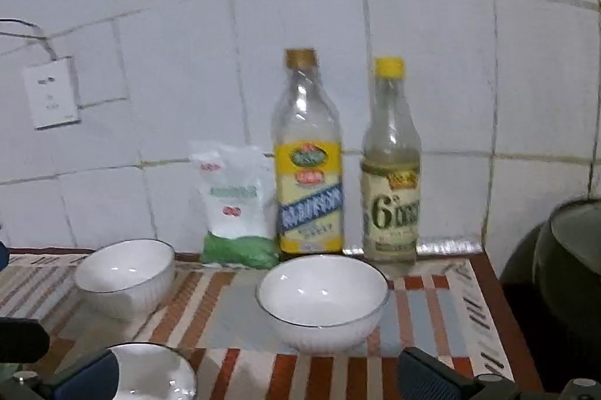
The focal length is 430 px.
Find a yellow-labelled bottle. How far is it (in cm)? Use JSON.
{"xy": [306, 123], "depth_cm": 43.9}
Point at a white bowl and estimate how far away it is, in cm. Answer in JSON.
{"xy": [321, 304], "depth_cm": 43.0}
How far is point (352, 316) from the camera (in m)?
0.411
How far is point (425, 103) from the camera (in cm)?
45.0
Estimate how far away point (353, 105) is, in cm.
47.0
